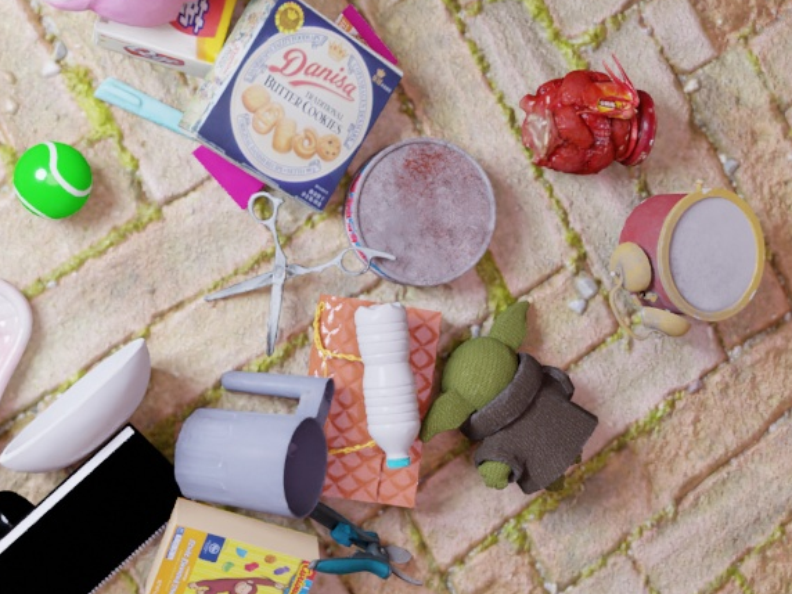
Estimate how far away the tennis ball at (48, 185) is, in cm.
106.2
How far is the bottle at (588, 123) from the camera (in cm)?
113.1
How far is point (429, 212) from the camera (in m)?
1.11
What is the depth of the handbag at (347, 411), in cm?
111.3
